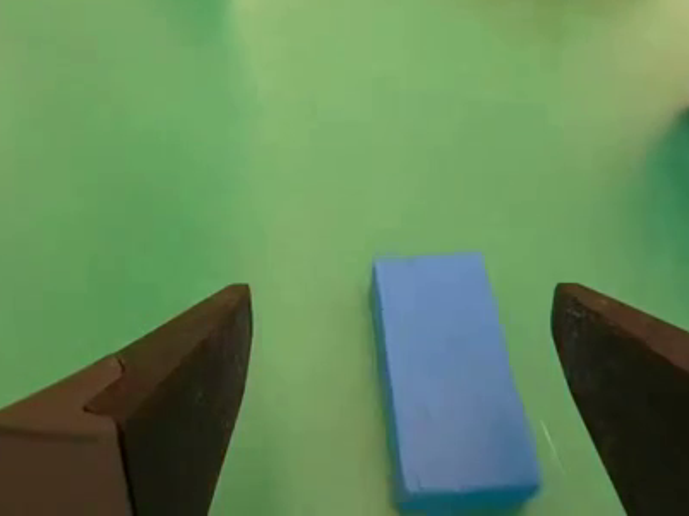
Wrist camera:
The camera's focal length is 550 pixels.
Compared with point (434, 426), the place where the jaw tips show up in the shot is higher.
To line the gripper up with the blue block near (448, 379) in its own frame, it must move 26 mm down.
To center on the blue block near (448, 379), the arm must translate right.
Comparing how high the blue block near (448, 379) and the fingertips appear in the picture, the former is lower.
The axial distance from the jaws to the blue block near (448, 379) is 11 mm.
